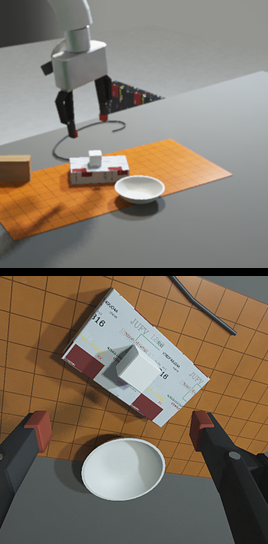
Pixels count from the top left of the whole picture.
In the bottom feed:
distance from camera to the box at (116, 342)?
0.201 m

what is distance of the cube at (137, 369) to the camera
0.189 m

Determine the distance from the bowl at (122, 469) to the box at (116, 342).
0.177 m

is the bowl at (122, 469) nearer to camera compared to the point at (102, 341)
no

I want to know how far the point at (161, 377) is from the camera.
0.225 m

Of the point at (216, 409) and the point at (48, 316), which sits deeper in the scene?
the point at (216, 409)

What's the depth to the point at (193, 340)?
0.240 m

